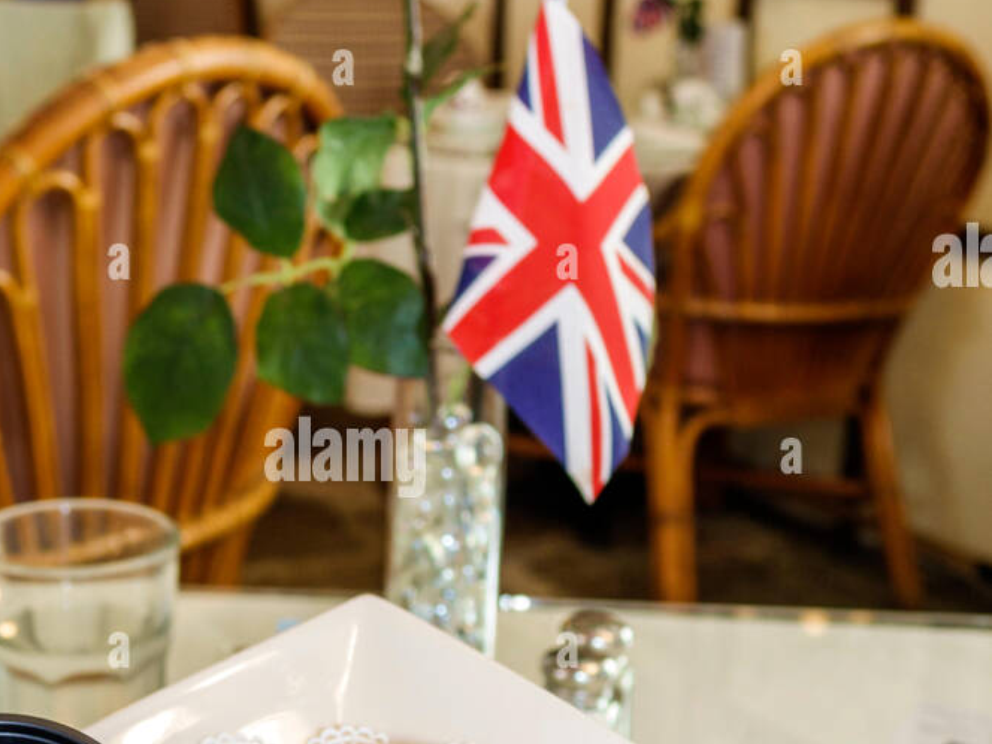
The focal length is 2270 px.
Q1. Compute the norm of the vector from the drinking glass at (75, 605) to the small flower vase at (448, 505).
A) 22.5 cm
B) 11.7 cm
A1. B

